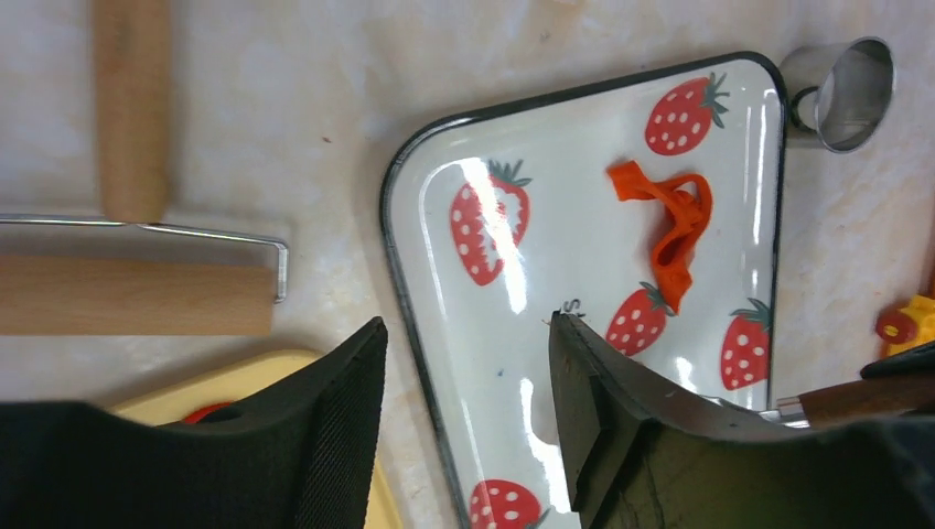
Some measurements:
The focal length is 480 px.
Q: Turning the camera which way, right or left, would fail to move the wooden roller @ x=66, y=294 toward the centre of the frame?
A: Right.
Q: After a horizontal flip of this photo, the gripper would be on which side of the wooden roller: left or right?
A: Left.
